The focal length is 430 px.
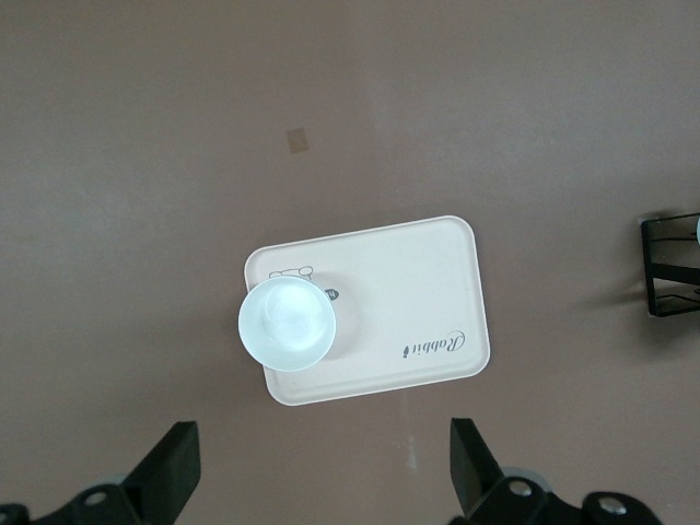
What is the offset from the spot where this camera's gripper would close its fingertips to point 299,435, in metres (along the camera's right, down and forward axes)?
(-0.066, 0.174, 0.429)

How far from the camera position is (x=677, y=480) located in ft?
1.954

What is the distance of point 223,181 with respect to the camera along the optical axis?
555 mm

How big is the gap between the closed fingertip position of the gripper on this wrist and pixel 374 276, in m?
0.407

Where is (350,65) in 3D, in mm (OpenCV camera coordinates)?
(-4, -258, 538)

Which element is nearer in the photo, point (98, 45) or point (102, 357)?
point (98, 45)

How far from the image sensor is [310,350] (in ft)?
1.796

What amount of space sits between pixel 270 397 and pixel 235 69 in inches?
17.25

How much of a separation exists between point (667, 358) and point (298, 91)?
0.615 meters

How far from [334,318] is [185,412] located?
25.8cm

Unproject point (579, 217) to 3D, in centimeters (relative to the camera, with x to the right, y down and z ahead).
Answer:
(29.9, -6.6, 55.8)

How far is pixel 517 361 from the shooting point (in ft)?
1.901

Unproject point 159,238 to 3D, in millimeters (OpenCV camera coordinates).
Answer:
(-260, -38, 564)

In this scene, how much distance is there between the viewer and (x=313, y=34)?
0.534 meters

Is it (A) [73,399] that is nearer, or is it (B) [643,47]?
(B) [643,47]

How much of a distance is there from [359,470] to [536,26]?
0.637m

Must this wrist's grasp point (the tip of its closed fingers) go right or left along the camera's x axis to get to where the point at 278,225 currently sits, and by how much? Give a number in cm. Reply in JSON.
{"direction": "left", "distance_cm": 8.9}

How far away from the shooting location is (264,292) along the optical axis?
0.536 m

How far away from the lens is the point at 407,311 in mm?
571

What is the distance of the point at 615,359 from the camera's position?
0.579 meters

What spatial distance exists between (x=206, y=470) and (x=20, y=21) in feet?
2.101

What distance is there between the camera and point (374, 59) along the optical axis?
53.7 cm

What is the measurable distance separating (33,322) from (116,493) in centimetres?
60.6

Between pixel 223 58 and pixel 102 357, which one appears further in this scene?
pixel 102 357

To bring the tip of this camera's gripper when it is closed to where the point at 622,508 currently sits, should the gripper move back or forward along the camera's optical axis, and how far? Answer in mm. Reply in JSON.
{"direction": "back", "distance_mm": 71}
